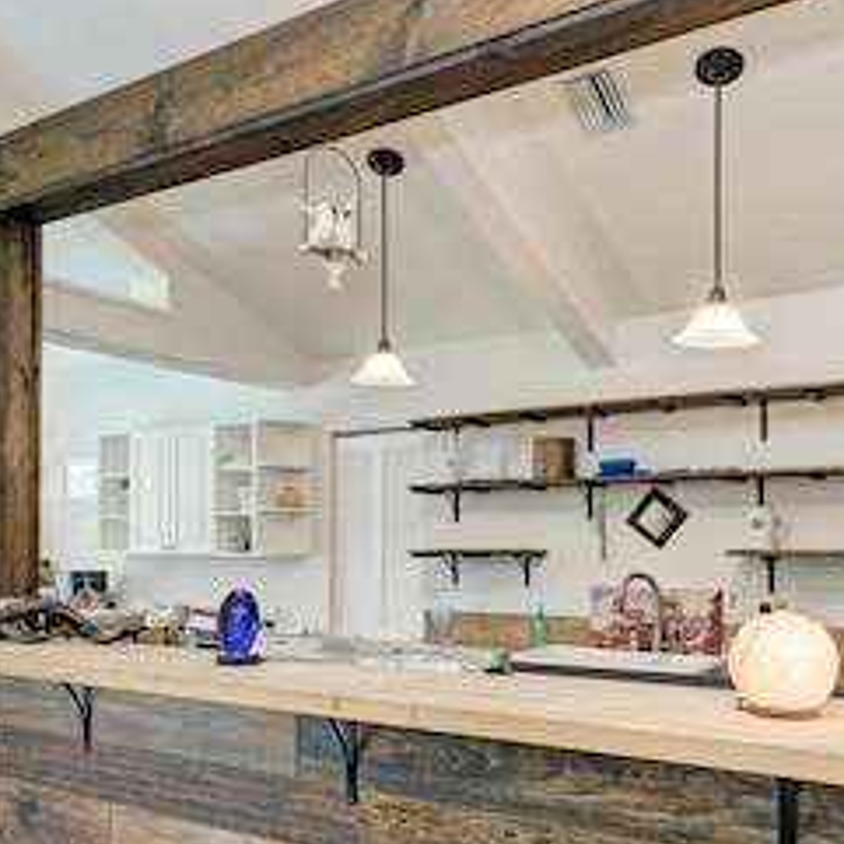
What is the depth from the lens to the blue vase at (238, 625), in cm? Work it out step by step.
Edge pixels: (238, 587), (238, 664)
Real size across the line of sight: about 17.3 cm
Apparent size = 664 - 587 = 77 px
Focal length: about 1020 px
Depth = focal length * real size / apparent size = 1020 * 17.3 / 77 = 229.2 cm
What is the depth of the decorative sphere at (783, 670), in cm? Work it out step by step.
Edge pixels: (725, 662), (840, 662)
Real size across the line of sight: about 17.7 cm
Apparent size = 840 - 725 = 115 px
Depth = focal length * real size / apparent size = 1020 * 17.7 / 115 = 157.0 cm
